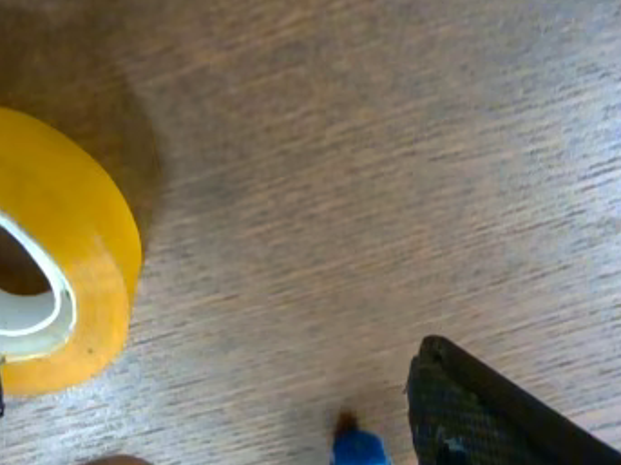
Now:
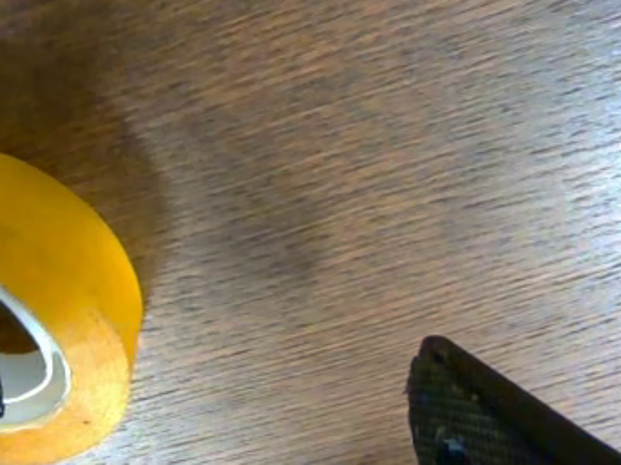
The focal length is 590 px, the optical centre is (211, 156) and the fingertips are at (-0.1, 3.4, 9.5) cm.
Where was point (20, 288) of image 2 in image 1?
[35, 229]
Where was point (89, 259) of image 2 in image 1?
[94, 205]
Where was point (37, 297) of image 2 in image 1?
[49, 238]
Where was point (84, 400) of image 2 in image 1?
[88, 332]
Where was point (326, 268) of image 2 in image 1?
[307, 217]
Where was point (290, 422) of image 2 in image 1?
[278, 365]
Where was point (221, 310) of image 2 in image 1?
[213, 257]
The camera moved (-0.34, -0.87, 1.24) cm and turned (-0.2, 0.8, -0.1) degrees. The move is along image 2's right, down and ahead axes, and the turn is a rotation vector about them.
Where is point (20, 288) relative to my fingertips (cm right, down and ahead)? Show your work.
Same point in image 1: (35, 229)
Lens distortion: small
Without the rotation = (35, 229) rotated by (0.2, -0.8, 0.1) degrees = (26, 227)
Disparity in y = 227 - 288 = -61 px
Pixels from centre = 227 - 156 = 71 px
Depth = (focal length * move down - pixels from centre * move ahead) / disparity = (590 * (-0.87) - 71 * 1.24) / (-61) = (-513.3 - 88.04) / (-61) = -601.34 / (-61) = 9.9 cm
Right of the camera = (x - centre x) * depth / focal length = (20 - 211) * 9.9 / 590 = -3.2 cm
Down from the camera = (y - centre y) * depth / focal length = (288 - 156) * 9.9 / 590 = 2.2 cm
Offset = (right, down, depth) - fingertips = (-3.2, 2.2, 9.9) - (-0.1, 3.4, 9.5) = (-3.1, -1.2, 0.4) cm
Between the fingers? maybe
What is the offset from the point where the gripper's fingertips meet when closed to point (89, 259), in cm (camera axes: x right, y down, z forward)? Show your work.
Same point in image 1: (94, 205)
Lens distortion: small
Without the rotation = (94, 205) rotated by (0.2, -0.8, 0.1) degrees = (85, 203)
Disparity in y = 203 - 259 = -56 px
Pixels from centre = 203 - 156 = 47 px
Depth = (focal length * move down - pixels from centre * move ahead) / disparity = (590 * (-0.87) - 47 * 1.24) / (-56) = (-513.3 - 58.28) / (-56) = -571.58 / (-56) = 10.2 cm
Right of the camera = (x - centre x) * depth / focal length = (89 - 211) * 10.2 / 590 = -2.1 cm
Down from the camera = (y - centre y) * depth / focal length = (259 - 156) * 10.2 / 590 = 1.8 cm
Offset = (right, down, depth) - fingertips = (-2.1, 1.8, 10.2) - (-0.1, 3.4, 9.5) = (-2.0, -1.6, 0.7) cm
Between the fingers? maybe
